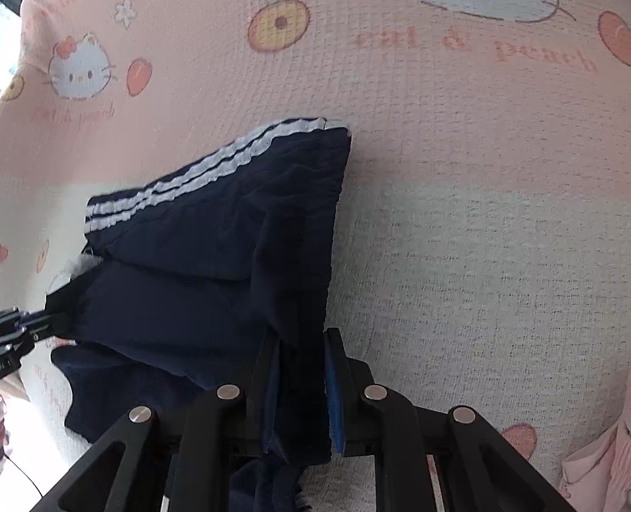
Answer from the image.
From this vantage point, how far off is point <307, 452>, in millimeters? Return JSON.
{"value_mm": 93}
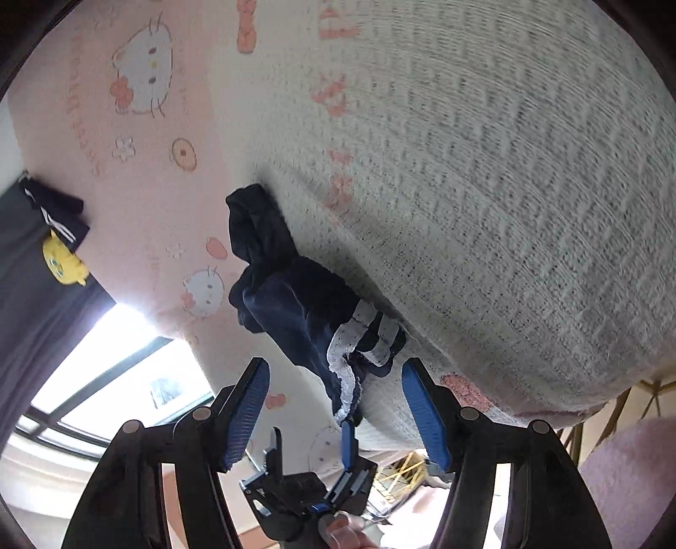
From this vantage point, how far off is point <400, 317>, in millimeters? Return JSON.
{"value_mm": 124}
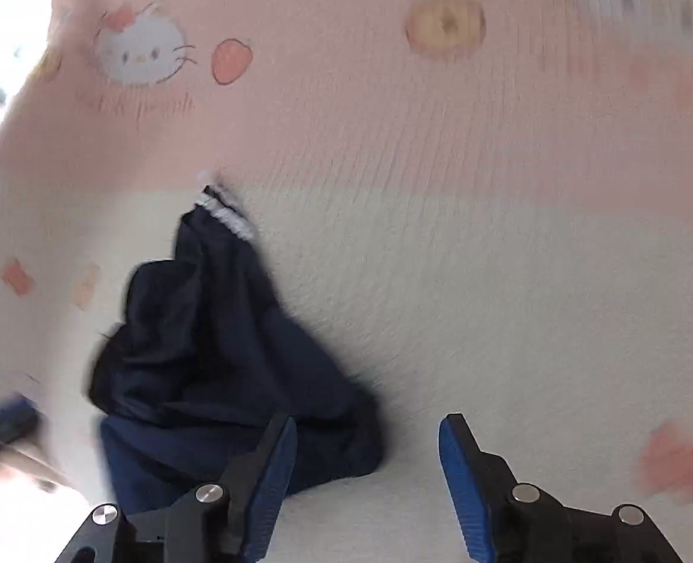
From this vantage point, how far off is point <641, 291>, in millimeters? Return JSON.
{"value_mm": 142}
